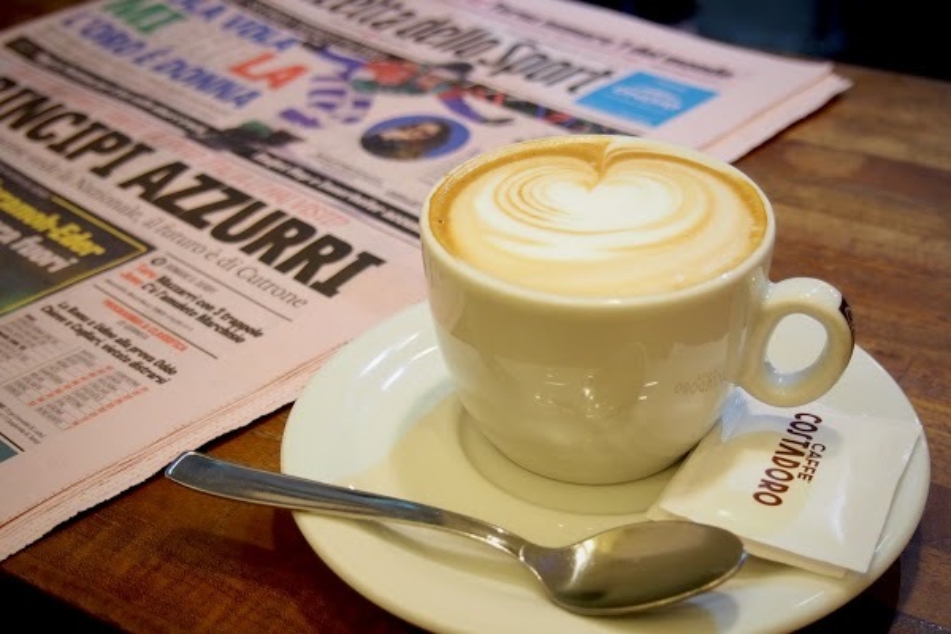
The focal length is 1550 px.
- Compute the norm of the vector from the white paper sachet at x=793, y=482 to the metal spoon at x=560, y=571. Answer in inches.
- Approximately 2.5 inches
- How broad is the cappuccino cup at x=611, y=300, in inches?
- Approximately 3.4 inches
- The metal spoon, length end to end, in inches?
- Approximately 5.3 inches
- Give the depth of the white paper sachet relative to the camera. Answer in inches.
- Approximately 14.9 inches
